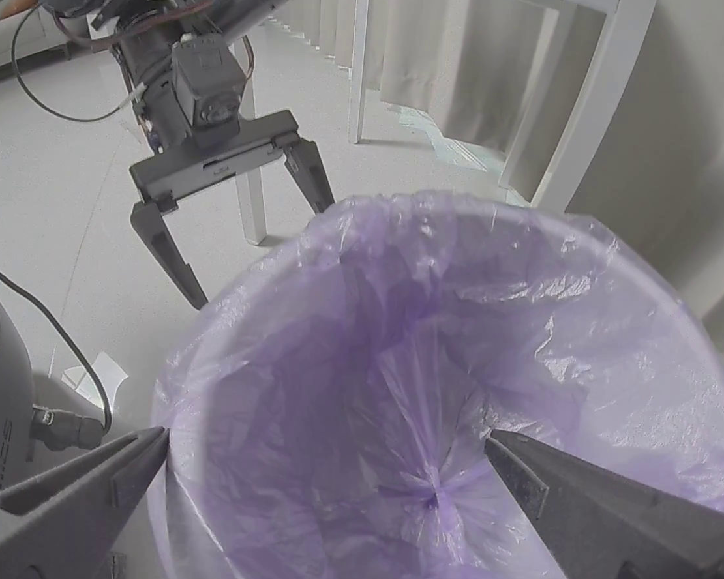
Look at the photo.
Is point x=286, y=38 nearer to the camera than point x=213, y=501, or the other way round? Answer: point x=213, y=501
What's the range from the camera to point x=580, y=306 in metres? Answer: 0.159
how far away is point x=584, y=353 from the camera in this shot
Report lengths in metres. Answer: 0.157
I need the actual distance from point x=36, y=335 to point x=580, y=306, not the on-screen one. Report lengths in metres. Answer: 0.555
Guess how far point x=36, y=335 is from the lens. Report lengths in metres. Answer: 0.318
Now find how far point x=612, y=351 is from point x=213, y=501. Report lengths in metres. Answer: 0.178
